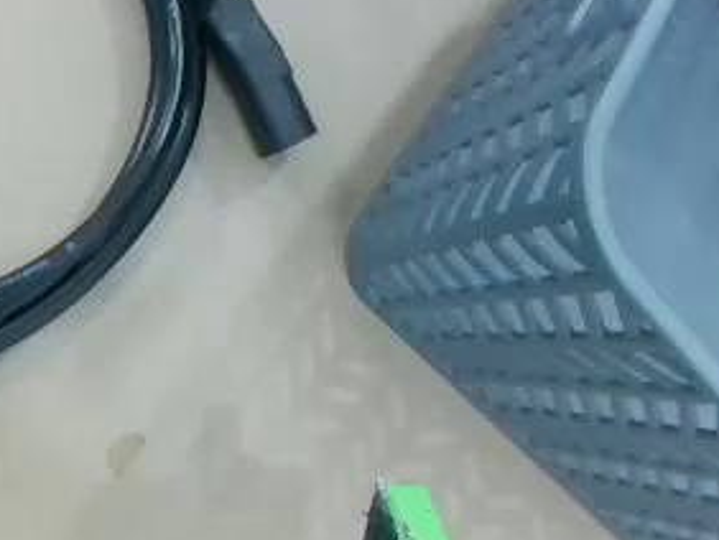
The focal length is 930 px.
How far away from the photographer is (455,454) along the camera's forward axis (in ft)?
0.808

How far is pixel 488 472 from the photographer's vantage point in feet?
0.824

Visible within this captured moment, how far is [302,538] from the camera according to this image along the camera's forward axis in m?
0.227

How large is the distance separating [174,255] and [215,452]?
4.8 centimetres

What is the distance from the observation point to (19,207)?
0.201m

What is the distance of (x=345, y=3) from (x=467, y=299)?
0.302 ft

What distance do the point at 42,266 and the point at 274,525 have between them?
0.290 ft

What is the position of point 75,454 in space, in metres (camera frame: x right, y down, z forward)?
(-0.065, 0.044, 0.206)

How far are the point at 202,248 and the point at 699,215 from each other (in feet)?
0.503

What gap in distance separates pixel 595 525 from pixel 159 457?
131 mm

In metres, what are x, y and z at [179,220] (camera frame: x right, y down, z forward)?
(-0.042, -0.012, 0.217)

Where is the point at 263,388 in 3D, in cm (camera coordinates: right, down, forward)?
(-2.3, 2.9, 22.4)

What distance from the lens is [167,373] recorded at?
215 mm

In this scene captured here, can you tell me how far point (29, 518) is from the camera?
201mm

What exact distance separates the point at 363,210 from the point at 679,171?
0.108 metres

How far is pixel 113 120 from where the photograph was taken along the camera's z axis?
20.8cm

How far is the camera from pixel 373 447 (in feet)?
0.774

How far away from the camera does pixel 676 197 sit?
0.273 metres
